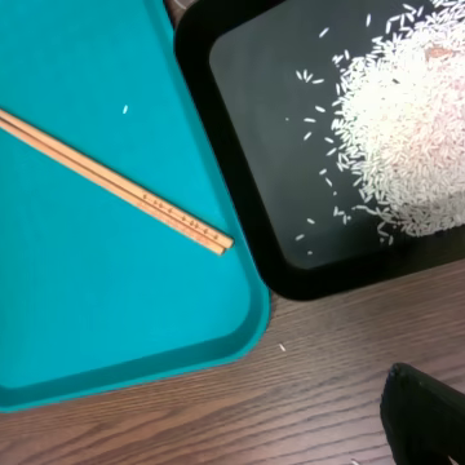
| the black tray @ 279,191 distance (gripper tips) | 20.4 centimeters |
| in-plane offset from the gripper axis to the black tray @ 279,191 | 6.5 centimeters right, 2.1 centimeters down |
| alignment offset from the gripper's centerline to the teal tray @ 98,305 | 6.7 centimeters left, 12.5 centimeters down |
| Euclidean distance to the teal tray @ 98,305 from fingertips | 25.5 centimeters |
